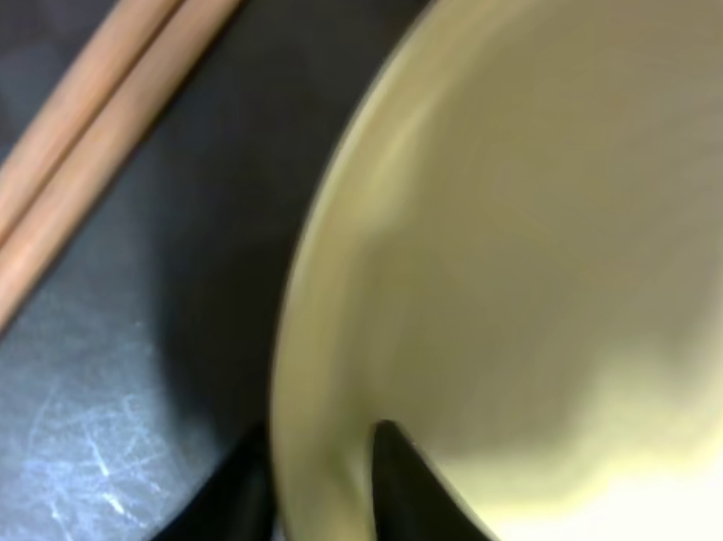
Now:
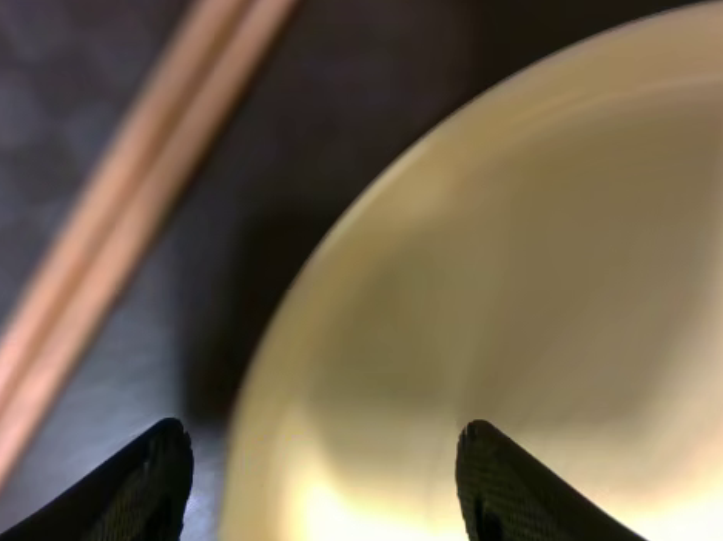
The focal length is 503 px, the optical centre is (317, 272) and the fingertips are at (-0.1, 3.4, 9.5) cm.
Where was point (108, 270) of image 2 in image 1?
[36, 240]
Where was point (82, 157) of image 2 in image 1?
[17, 108]
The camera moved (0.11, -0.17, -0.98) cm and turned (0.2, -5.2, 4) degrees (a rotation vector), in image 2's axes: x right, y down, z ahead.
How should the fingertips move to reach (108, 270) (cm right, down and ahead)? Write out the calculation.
Same point in image 1: (36, 240)
Lens distortion: small, but the parallax is too slight for a reliable depth
Estimated depth ~ 10.0 cm
Right of the camera = (x - centre x) * depth / focal length = (108 - 317) * 10.0 / 503 = -4.2 cm
Down from the camera = (y - centre y) * depth / focal length = (270 - 272) * 10.0 / 503 = 0.0 cm
From the fingertips = (right, down, depth) - fingertips = (-4.2, 0.0, 10.0) - (-0.1, 3.4, 9.5) = (-4.1, -3.4, 0.5) cm
Between the fingers? no
